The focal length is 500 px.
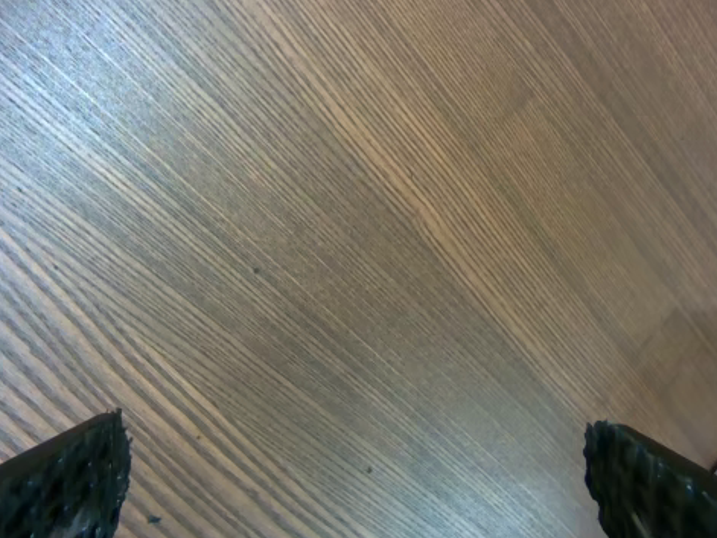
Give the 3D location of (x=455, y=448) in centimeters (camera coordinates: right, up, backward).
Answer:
(5.0, -9.1, -25.0)

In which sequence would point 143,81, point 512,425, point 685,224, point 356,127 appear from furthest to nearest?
point 685,224
point 512,425
point 356,127
point 143,81

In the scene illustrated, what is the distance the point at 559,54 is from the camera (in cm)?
26.3

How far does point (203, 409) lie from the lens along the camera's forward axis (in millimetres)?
208

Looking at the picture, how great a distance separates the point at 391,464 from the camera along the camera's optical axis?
23.8cm

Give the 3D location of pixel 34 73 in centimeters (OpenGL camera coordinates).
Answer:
(-12.0, 7.2, -18.3)

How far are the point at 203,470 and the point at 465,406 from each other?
0.419 ft

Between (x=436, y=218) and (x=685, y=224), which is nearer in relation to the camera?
(x=436, y=218)

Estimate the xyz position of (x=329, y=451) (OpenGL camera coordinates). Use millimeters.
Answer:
(-13, -84, -227)

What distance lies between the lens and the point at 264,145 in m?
0.212

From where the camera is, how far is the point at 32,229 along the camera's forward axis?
185 mm

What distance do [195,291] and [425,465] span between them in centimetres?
13.9

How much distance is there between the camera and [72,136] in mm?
188

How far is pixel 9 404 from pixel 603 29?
33.8cm

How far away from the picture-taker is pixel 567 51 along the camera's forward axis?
26.5 cm

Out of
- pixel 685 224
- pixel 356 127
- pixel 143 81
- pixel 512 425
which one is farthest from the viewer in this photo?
pixel 685 224

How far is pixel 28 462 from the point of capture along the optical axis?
72 mm

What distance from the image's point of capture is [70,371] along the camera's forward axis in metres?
0.191

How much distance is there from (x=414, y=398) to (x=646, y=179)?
0.627 ft

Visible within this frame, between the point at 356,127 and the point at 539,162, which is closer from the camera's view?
the point at 356,127

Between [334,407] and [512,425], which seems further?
[512,425]

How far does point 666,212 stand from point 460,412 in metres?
0.178

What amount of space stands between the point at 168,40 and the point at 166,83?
0.056 feet
